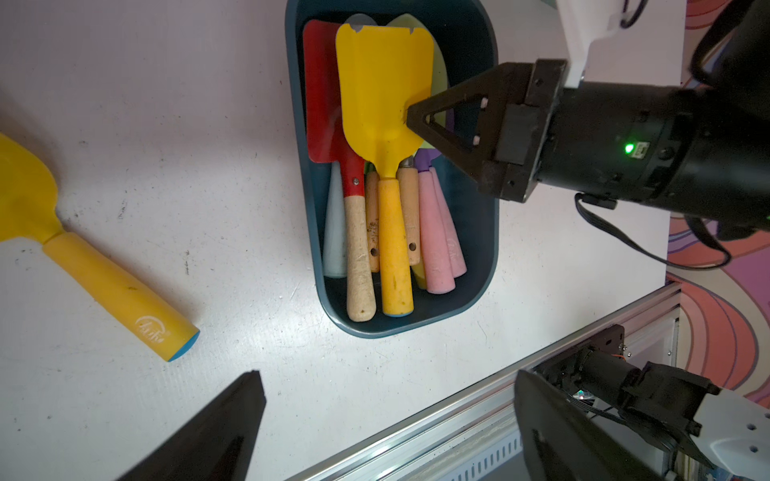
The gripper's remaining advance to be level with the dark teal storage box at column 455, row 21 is 8.4in.
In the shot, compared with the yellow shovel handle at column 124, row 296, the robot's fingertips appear lower.
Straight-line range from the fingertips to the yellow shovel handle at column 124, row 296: 7.5in.
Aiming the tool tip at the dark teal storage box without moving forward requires 2.3in right and 5.4in up.
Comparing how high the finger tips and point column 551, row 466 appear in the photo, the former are higher.
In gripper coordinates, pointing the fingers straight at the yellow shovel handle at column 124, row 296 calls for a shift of 6.8in left and 1.0in down.
